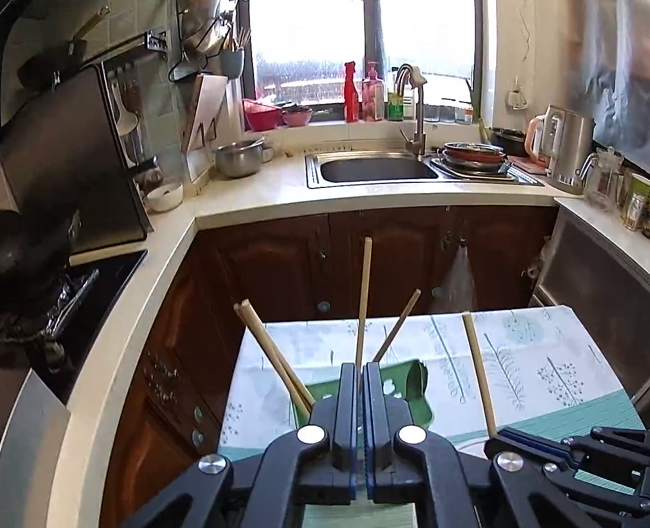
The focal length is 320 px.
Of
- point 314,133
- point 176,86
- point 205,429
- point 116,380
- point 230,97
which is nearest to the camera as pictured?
point 116,380

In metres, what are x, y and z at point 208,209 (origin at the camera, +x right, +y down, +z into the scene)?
(-0.313, -0.148, 0.797)

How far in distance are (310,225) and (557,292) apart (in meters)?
0.84

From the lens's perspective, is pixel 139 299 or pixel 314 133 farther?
pixel 314 133

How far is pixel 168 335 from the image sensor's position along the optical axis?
57.4 centimetres

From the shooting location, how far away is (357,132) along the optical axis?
1222 millimetres

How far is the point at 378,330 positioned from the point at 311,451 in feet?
1.53

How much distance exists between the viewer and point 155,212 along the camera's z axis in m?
0.84

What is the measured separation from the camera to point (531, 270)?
37.49 inches

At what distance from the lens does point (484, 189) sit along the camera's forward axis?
32.19 inches

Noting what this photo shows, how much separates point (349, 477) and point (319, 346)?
44.7 centimetres

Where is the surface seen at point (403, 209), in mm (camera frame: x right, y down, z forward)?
(208, -149, 816)

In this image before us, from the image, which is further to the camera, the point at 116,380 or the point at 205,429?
the point at 205,429

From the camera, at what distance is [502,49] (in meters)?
1.00

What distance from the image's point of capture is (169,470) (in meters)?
0.43

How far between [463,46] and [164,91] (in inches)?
50.07

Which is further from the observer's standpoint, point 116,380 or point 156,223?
point 156,223

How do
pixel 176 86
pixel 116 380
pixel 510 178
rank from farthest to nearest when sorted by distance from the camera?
pixel 510 178
pixel 176 86
pixel 116 380

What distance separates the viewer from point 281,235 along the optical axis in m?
0.82

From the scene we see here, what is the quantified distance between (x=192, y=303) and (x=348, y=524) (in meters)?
0.62

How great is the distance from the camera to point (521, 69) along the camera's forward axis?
1024 millimetres

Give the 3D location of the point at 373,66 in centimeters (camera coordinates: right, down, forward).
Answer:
(18.5, -85.3, 115.4)

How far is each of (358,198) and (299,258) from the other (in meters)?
0.23
